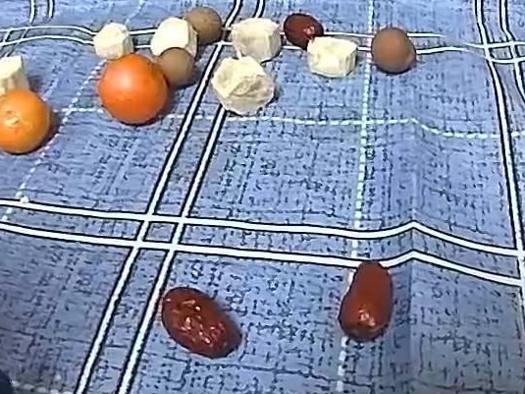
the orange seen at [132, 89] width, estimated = 36 millimetres
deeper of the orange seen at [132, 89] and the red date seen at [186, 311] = the orange
